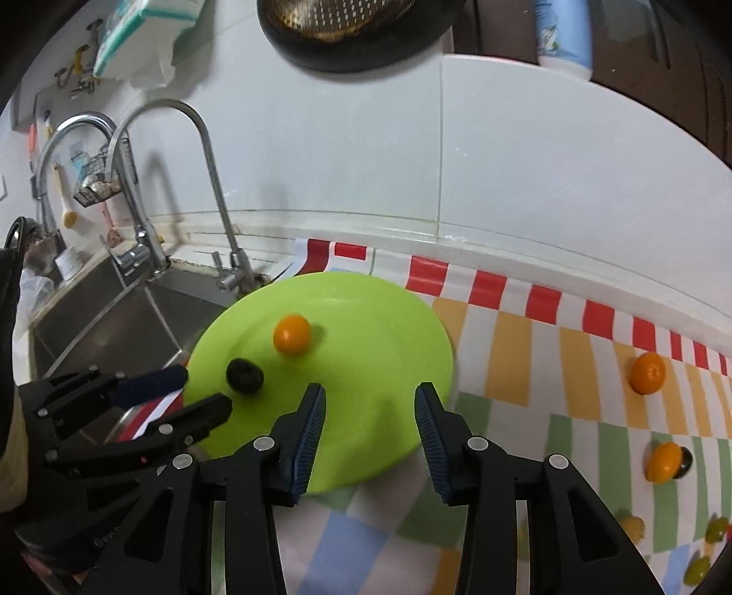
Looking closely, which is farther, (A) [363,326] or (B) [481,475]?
(A) [363,326]

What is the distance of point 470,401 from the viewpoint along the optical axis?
19.4 centimetres

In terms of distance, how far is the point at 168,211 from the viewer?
1.518 feet

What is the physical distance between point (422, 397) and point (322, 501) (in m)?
0.10

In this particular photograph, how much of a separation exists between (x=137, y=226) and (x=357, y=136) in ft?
1.38

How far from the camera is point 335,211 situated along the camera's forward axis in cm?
33.2

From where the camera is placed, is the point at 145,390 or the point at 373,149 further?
the point at 373,149

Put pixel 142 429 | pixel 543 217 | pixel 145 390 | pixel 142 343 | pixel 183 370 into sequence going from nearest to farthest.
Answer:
pixel 145 390, pixel 183 370, pixel 142 429, pixel 543 217, pixel 142 343

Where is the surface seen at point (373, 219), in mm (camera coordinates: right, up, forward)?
(4, 113, 318)

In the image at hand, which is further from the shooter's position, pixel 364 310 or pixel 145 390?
pixel 364 310

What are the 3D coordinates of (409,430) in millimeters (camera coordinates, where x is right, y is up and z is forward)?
(24, -72, 165)

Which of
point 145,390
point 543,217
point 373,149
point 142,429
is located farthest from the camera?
point 373,149

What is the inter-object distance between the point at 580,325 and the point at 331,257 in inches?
11.92

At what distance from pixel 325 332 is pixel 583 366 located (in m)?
0.24

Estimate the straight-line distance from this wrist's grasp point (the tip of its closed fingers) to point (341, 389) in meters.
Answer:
0.08

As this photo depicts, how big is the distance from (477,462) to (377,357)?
159mm

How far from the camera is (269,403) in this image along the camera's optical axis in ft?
0.65

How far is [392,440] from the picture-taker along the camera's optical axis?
161mm

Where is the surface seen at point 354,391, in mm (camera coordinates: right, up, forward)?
(-12, -56, 203)

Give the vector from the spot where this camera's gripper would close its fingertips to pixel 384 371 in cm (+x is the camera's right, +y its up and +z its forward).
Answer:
(0.9, -0.7, 8.5)

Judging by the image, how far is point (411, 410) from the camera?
178mm

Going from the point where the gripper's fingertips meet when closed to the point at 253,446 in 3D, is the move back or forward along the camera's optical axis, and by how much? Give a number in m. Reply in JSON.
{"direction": "back", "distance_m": 0.056}

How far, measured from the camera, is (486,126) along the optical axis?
0.668ft

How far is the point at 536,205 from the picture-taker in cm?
23.2

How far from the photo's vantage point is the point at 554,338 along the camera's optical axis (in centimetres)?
23.3

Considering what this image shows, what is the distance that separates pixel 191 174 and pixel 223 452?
46.0cm

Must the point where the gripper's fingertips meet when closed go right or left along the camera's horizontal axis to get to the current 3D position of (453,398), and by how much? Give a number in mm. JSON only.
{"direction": "right", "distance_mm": 61}
